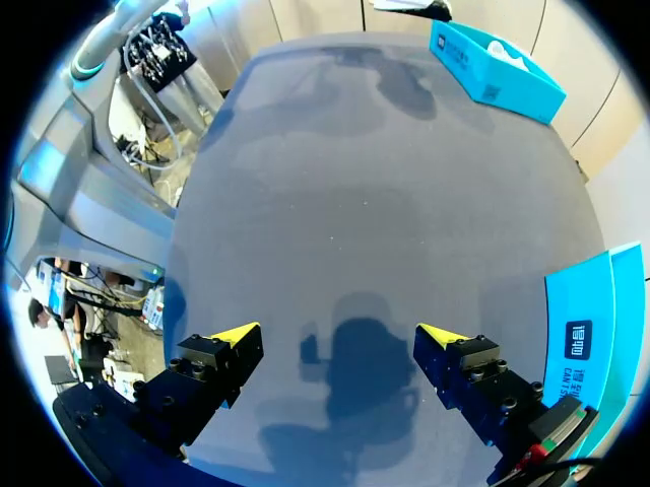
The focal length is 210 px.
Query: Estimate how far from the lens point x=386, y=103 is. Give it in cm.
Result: around 34.4 cm
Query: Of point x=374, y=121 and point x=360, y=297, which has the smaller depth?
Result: point x=360, y=297
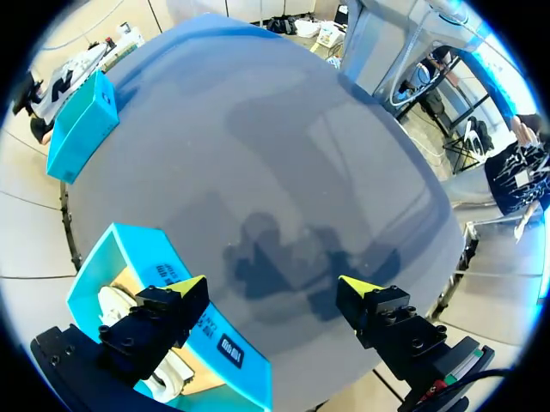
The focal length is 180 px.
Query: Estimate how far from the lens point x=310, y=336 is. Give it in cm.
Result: around 29.7 cm
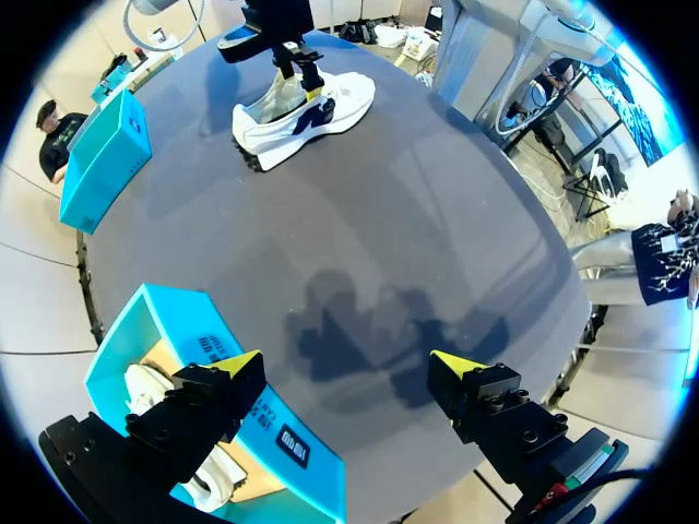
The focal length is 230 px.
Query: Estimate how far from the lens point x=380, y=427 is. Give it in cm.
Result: around 29.7 cm
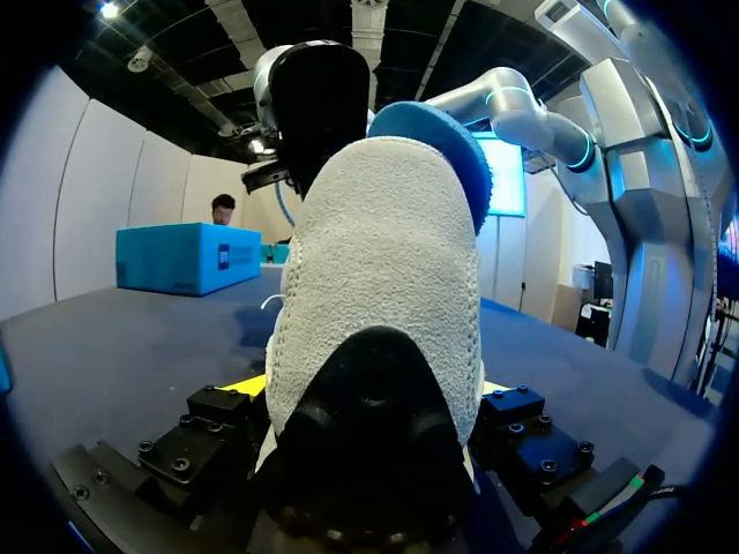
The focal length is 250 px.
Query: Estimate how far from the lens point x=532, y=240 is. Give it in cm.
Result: around 228.1 cm
